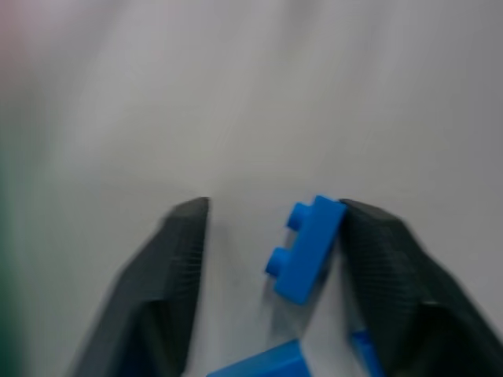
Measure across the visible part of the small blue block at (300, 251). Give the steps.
Physical size ≈ 3.2 cm
Opposite edges: (281, 294), (325, 198)
Size in the image = sqrt((325 - 281)^2 + (294 - 198)^2) = 106 px
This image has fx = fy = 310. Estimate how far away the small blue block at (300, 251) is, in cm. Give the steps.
Depth = focal length * physical size / size in the image = 310 * 3.2 / 106 = 9.4 cm
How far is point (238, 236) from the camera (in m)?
0.105
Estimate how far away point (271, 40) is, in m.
0.124
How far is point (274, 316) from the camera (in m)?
0.103
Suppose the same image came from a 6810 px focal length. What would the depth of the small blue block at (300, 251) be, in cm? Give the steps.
Depth = focal length * physical size / size in the image = 6810 * 3.2 / 106 = 205.6 cm
